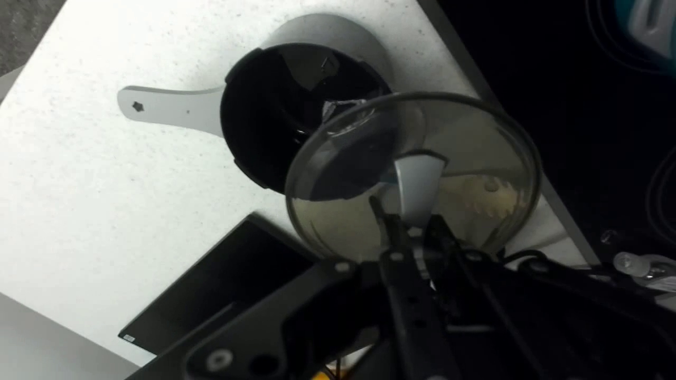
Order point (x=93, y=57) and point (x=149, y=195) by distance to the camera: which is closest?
point (x=93, y=57)
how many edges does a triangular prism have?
nine
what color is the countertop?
white with light speckles
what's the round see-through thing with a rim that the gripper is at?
It's a clear glass pot lid with a handle in the middle.
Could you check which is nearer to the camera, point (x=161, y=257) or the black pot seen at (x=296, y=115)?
the black pot seen at (x=296, y=115)
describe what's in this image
A robot gripper is at the handle of a glass lid beside a dark-lined pot on a white speckled countertop, with a flat black object nearby and a black surface to the right.
